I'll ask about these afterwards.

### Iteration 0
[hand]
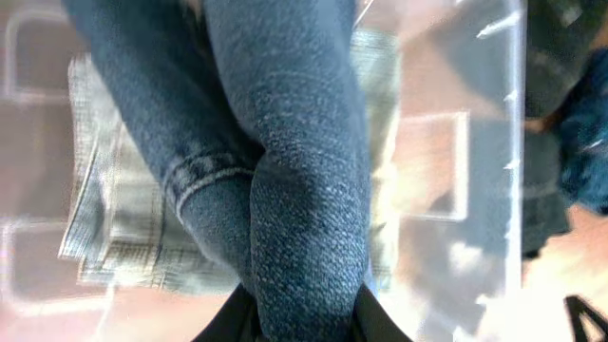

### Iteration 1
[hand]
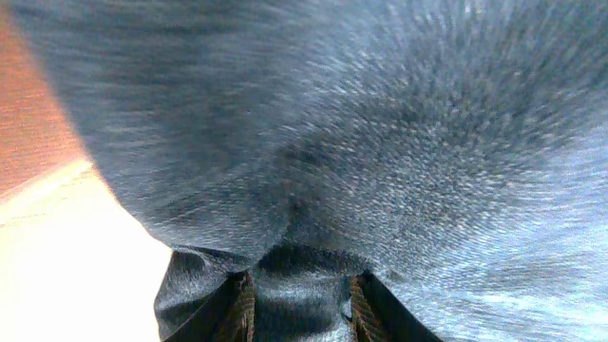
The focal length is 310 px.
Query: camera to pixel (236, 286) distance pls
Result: Approximately 3.1 inches.
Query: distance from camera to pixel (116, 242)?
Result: Approximately 7.0 inches.
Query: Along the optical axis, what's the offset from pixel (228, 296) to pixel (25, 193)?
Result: Approximately 3.4 inches.
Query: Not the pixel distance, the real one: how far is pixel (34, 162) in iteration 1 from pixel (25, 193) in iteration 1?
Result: Approximately 0.8 inches.
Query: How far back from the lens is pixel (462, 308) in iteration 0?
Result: Approximately 14.8 inches.
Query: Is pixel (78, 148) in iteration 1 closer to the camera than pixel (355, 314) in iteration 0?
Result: No.
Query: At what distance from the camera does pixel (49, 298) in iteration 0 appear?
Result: Approximately 10.0 inches.
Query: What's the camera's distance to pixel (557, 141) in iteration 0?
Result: Approximately 15.5 inches.
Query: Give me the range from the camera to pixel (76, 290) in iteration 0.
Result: Approximately 10.2 inches.
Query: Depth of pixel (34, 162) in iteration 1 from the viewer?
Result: Approximately 5.9 inches.
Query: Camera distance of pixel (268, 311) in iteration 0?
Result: Approximately 2.7 inches.
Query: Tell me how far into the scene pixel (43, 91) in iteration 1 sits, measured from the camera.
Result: Approximately 5.3 inches.
